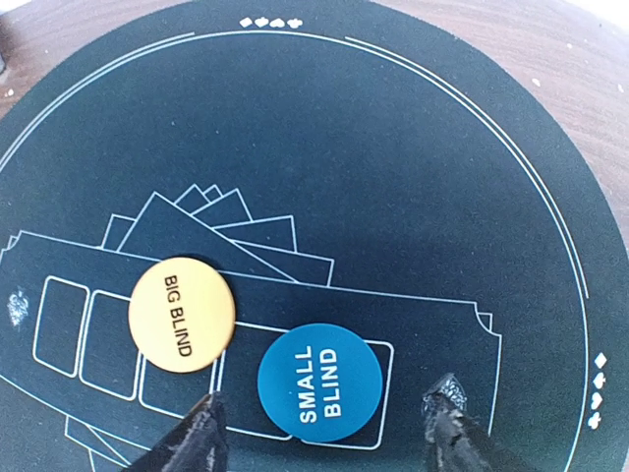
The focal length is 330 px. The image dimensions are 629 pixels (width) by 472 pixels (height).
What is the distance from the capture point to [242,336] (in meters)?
0.13

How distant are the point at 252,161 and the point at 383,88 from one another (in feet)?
0.27

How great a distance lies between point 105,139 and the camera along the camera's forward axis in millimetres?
159

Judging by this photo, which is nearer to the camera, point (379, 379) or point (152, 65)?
point (379, 379)

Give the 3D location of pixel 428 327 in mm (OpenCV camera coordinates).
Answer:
(46, 39, 130)

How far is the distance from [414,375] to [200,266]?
3.92 inches

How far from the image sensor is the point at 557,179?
153mm

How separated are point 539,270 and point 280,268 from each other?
123mm

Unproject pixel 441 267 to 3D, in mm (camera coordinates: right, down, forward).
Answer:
(53, 15, 138)

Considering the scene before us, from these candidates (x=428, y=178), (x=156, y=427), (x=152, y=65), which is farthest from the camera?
(x=152, y=65)

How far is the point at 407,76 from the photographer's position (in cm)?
17.1

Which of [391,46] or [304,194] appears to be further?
[391,46]

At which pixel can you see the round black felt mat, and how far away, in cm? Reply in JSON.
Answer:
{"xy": [413, 147], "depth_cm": 15.6}

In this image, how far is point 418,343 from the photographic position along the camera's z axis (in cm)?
12.8

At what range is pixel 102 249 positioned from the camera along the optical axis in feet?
0.46

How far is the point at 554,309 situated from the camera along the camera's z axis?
13.1cm

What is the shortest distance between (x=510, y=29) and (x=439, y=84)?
109 mm

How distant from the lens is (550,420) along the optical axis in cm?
11.5
